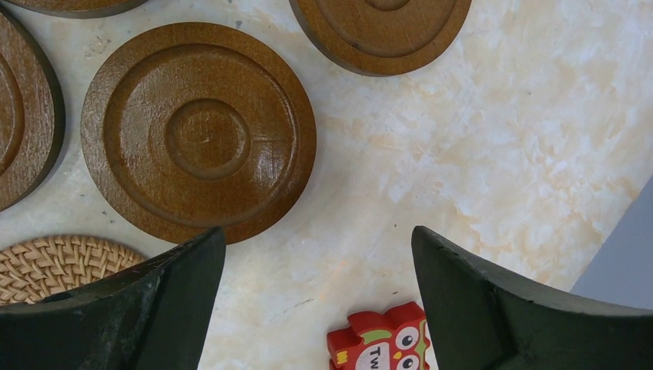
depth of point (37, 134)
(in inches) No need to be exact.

Around 6 in

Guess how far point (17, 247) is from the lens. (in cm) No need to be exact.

Around 16 cm

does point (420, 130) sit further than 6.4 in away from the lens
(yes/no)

Yes

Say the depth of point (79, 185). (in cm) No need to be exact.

Around 16 cm

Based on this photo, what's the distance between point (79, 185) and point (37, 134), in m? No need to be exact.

Around 0.03 m

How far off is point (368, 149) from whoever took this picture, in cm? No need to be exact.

Around 20 cm

